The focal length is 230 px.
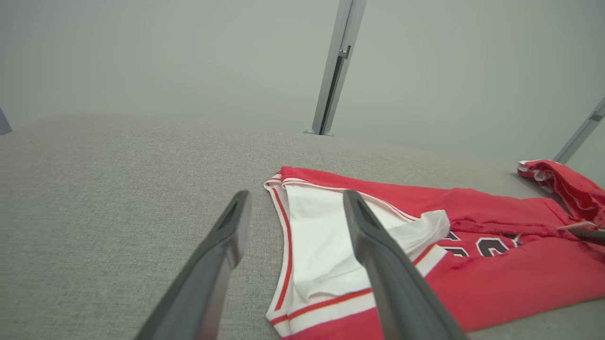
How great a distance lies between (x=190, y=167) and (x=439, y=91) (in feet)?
2.598

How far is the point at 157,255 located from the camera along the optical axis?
17.7cm

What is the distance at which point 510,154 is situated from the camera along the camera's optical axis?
2.956ft

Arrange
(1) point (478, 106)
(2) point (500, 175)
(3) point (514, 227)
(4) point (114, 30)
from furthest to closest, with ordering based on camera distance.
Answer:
(1) point (478, 106), (4) point (114, 30), (2) point (500, 175), (3) point (514, 227)

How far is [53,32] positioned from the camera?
0.541m

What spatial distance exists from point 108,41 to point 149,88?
140 mm

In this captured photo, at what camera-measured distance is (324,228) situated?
0.699 feet

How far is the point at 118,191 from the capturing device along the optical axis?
223 millimetres

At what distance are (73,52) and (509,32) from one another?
1.223m

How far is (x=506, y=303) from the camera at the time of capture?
183 millimetres

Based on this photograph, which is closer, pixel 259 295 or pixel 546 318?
pixel 259 295

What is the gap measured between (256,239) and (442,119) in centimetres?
83.6

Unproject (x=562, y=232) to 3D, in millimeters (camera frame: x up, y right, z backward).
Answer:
(-63, 313, -264)

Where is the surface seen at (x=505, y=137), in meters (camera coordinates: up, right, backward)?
(0.163, 0.765, -0.856)

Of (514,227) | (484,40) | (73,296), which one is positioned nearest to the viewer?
(73,296)

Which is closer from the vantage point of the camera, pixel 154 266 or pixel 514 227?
pixel 154 266

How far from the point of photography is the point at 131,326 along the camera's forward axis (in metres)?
0.139

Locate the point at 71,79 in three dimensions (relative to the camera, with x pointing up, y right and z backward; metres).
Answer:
(0.283, -0.646, -0.609)

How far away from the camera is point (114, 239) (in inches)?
7.13

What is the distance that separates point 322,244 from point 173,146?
244 millimetres

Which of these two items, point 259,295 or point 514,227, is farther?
point 514,227

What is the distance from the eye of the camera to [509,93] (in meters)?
0.757

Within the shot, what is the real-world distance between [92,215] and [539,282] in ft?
1.323
